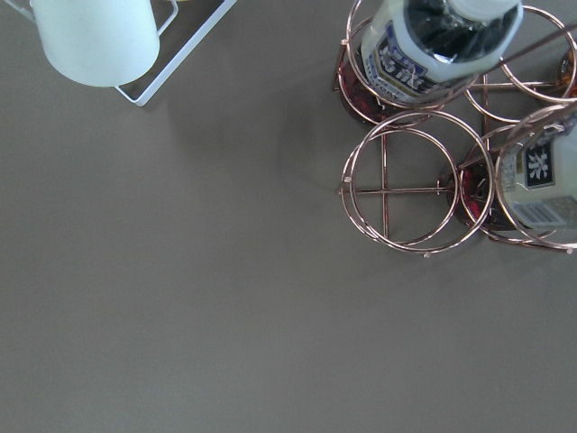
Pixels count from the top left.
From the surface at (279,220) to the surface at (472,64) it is 19.3 centimeters.
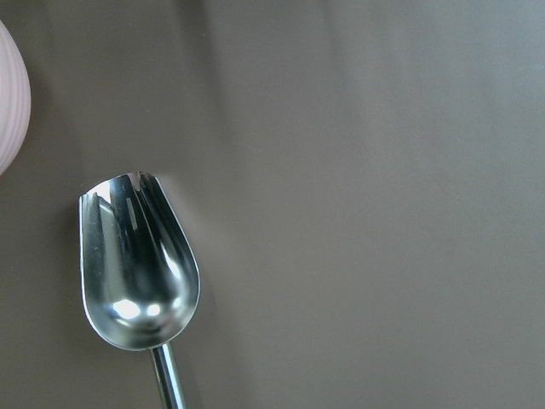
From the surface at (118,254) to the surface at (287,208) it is 15.1 centimeters.
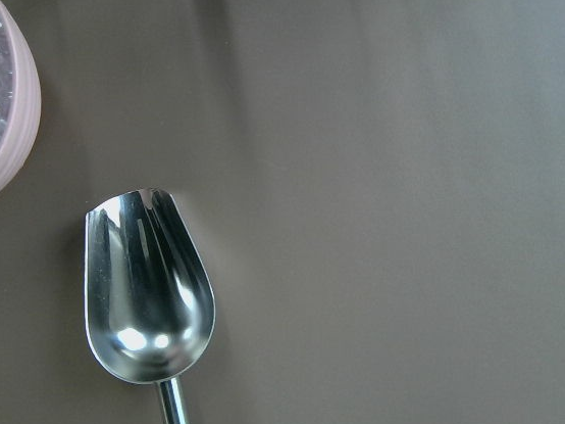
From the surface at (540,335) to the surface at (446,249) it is 10.3 centimeters.
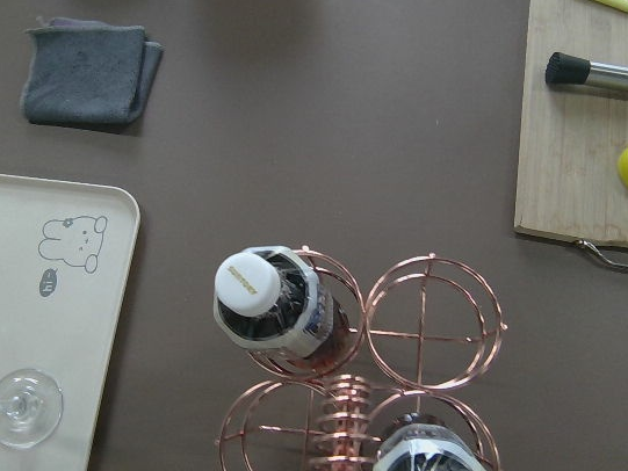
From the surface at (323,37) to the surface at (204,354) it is 37.2 centimeters.
